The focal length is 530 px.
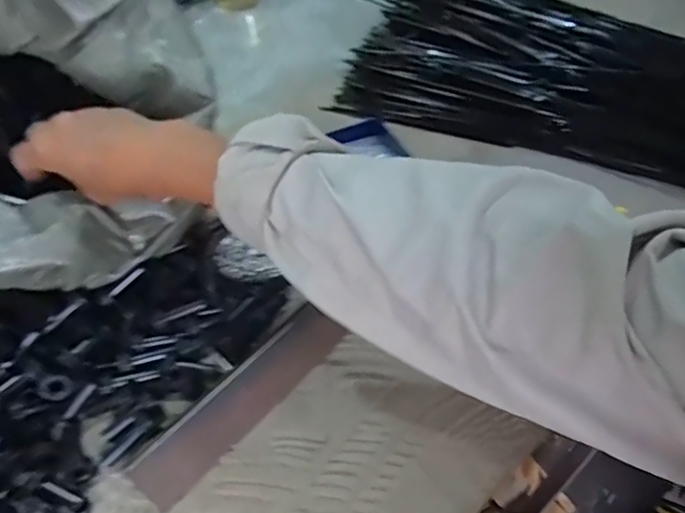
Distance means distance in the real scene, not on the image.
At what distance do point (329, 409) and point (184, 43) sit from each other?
33.1 centimetres

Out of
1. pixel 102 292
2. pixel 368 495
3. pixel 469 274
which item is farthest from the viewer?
pixel 102 292

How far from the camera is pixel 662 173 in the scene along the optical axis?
18.62 inches

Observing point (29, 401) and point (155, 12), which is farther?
point (155, 12)

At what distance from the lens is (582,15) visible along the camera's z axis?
1.884 feet

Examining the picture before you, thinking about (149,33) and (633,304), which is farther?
(149,33)

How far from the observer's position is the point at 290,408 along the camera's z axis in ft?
1.22

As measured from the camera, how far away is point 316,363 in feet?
1.29

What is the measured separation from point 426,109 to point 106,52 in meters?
0.31

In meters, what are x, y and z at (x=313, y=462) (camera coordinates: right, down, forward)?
(-0.018, 0.134, 0.341)

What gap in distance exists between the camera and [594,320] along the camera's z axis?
0.722 feet

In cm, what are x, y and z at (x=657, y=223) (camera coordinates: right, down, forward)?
(14.1, -1.5, 22.1)

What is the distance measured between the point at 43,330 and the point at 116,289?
58mm

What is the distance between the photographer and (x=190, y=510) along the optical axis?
1.089 ft

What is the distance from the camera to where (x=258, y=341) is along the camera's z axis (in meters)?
0.43

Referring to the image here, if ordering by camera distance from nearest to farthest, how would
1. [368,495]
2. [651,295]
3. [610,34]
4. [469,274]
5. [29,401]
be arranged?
[651,295], [469,274], [368,495], [29,401], [610,34]

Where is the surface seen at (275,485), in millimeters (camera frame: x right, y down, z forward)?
(-41, 145, 334)

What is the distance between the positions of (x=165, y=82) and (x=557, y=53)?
386 millimetres

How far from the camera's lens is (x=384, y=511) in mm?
310

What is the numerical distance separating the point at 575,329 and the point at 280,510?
21.1 cm

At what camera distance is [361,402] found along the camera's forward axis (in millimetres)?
365

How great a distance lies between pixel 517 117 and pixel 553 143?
47mm

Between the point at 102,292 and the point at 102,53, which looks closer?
the point at 102,292
